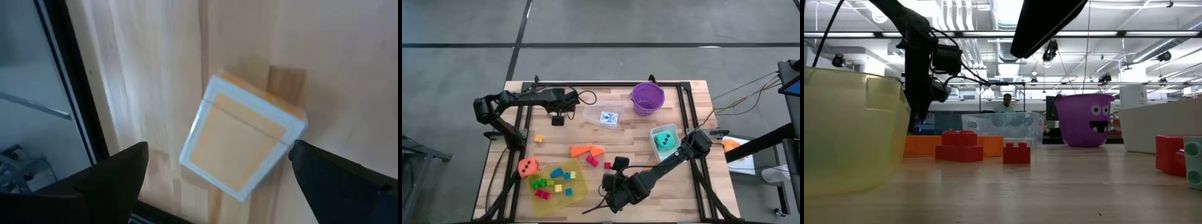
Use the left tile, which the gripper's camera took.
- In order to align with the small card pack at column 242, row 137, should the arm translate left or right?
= right
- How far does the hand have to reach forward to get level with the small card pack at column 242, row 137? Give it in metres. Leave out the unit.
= 0.033
